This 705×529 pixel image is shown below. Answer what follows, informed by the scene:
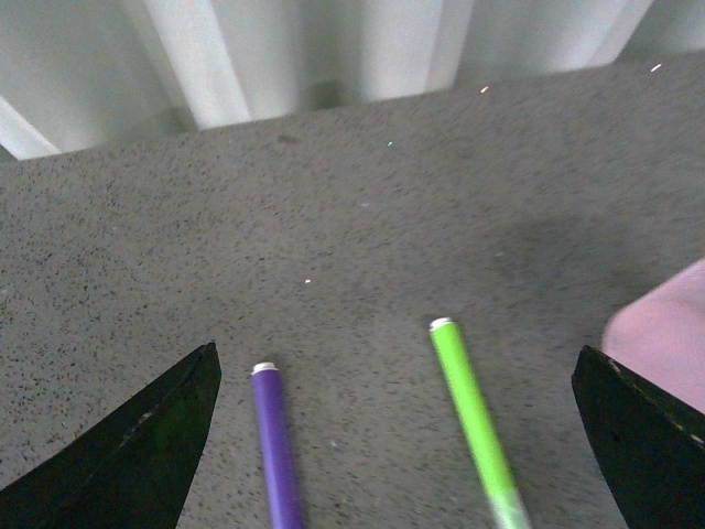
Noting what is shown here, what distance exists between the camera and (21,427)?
24.6 cm

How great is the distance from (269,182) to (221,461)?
19.3 centimetres

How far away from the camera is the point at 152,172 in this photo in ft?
1.10

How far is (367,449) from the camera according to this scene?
0.24 m

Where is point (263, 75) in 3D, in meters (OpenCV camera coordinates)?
(-0.065, -0.143, 0.321)

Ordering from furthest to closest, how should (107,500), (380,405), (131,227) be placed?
(131,227) → (380,405) → (107,500)

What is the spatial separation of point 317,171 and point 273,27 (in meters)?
0.10

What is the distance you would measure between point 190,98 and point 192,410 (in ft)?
1.04

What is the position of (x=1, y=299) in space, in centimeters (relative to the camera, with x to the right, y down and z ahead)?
(-22.9, 1.8, 28.4)

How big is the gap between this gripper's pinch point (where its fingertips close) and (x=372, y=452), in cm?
16.0

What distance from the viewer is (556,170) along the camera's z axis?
1.102 ft

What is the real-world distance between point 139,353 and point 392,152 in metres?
0.23

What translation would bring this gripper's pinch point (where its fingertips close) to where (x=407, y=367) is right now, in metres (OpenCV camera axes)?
(0.024, 0.036, 0.162)

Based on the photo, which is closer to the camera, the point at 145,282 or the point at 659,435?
the point at 659,435

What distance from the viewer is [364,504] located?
229 millimetres

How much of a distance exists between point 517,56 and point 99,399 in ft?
1.42

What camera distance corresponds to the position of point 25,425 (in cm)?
24.6

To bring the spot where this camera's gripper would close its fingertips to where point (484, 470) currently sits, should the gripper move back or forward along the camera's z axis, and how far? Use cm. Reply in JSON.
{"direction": "forward", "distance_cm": 12.9}

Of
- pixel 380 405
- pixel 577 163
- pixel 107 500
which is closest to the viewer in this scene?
pixel 107 500

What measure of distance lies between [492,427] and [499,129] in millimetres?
234

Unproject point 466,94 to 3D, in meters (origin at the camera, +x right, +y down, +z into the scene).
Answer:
(0.098, -0.152, 0.376)

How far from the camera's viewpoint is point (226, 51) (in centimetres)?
28.9

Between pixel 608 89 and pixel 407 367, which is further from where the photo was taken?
pixel 608 89

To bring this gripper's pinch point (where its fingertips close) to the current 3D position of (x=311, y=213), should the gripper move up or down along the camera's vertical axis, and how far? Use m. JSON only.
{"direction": "up", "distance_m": 0.063}

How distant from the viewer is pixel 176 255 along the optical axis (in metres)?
0.30

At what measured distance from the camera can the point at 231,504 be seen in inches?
9.04

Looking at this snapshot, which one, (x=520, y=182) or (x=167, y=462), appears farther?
(x=520, y=182)
